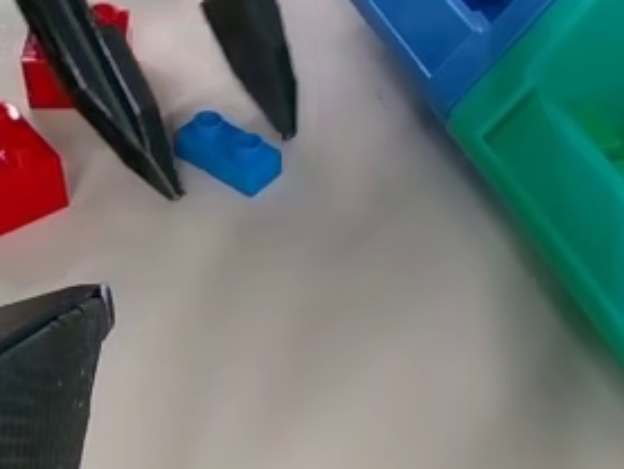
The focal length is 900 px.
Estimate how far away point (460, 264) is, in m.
0.26
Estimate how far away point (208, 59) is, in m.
0.31
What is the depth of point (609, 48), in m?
0.25
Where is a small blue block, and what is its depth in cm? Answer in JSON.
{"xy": [212, 145], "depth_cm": 26.9}
